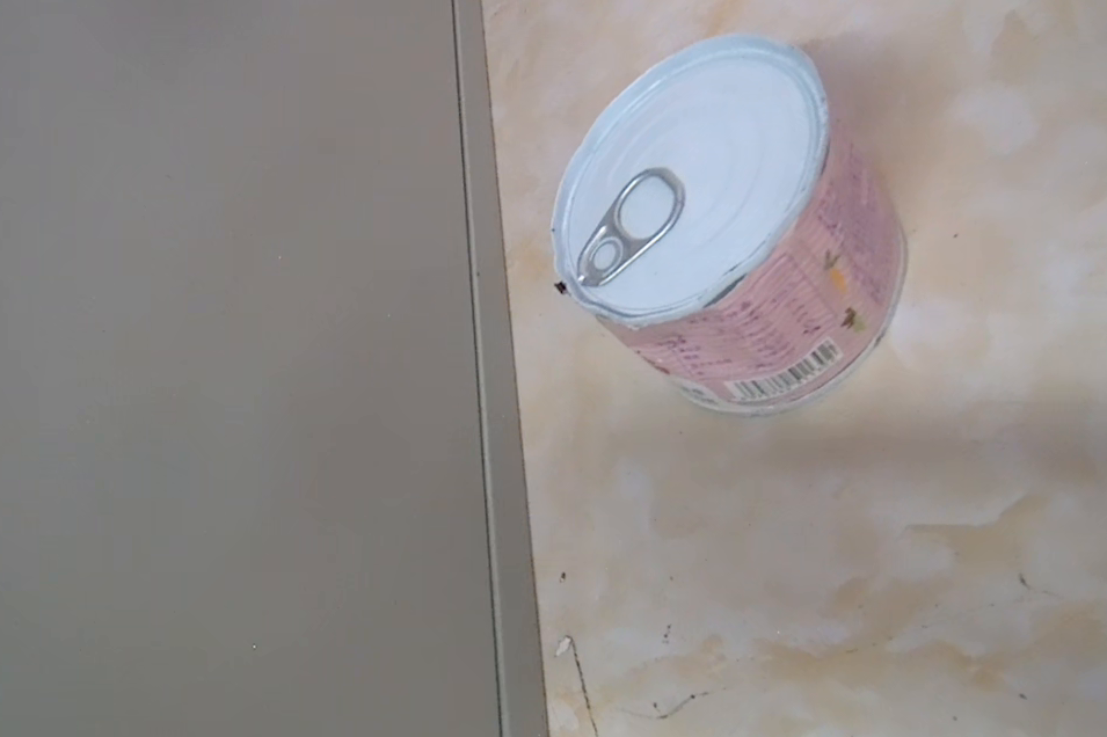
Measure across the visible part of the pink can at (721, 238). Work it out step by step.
Real span ~ 9.4 cm
Edge pixels: (636, 83), (810, 398)
Span in the image = sqrt((810 - 636)**2 + (398 - 83)**2) = 360 px
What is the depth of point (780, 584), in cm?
20.7
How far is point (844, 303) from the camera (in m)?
0.194
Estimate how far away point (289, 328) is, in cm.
21.8
